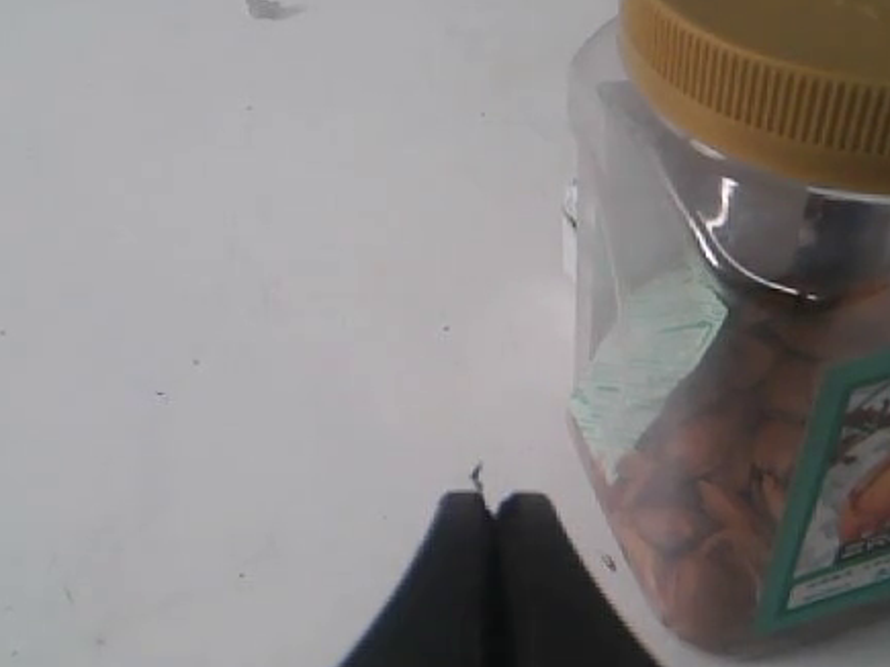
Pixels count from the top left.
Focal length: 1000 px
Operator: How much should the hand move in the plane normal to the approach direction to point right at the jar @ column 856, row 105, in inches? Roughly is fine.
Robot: right by 2 inches; up by 2 inches
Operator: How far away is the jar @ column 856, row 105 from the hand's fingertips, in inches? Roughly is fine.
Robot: 3 inches
